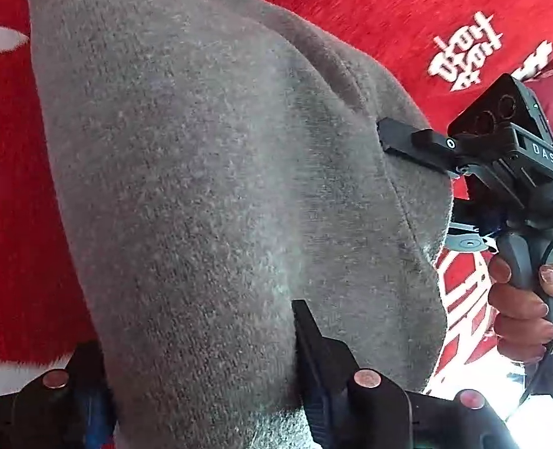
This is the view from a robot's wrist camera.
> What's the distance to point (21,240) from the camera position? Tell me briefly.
Somewhere near 13.5 centimeters.
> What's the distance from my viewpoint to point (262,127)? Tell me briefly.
11.8 centimeters, roughly.
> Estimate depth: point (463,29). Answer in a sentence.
Its depth is about 41.0 centimeters.
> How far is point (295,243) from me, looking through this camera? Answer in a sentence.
Its depth is about 12.4 centimeters.
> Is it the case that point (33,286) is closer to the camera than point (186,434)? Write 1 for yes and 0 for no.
0
